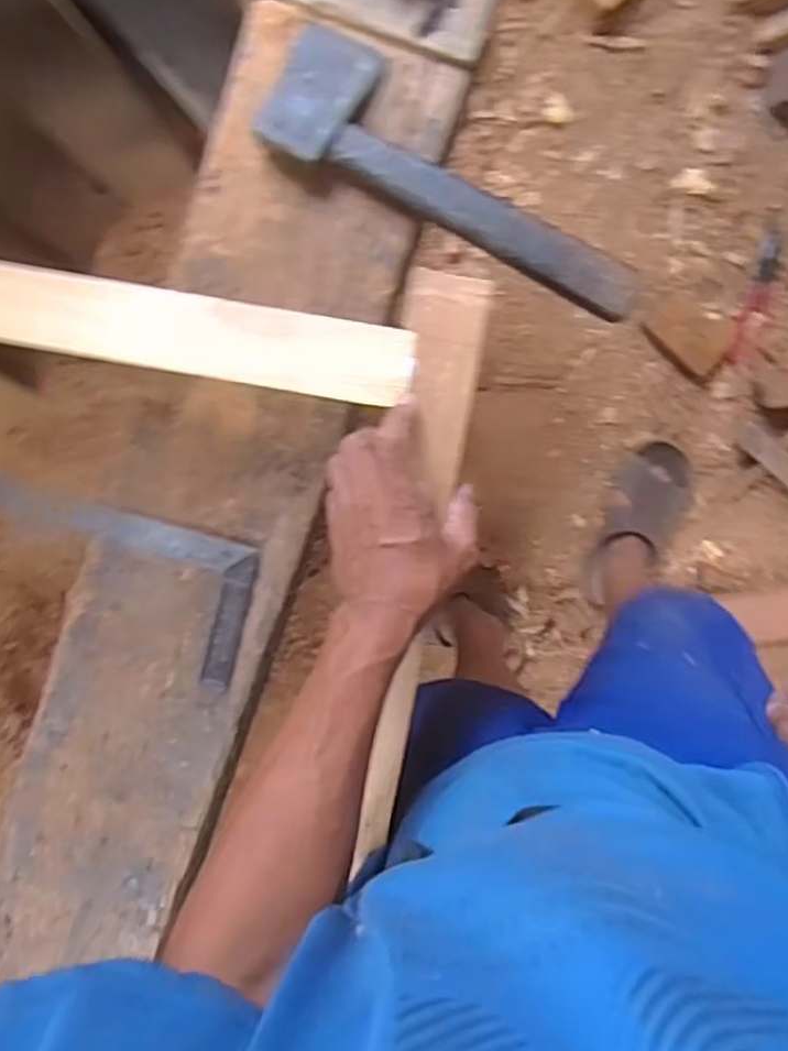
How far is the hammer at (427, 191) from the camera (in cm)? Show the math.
Opposite edges: (267, 96), (640, 287)
Actual size parallel to the image plane ≈ 33.6 cm
Size in the image = sqrt((640 - 267)^2 + (287 - 96)^2) = 419 px
Focal length ≈ 780 px
Depth = focal length * actual size / size in the image = 780 * 33.6 / 419 = 62.5 cm
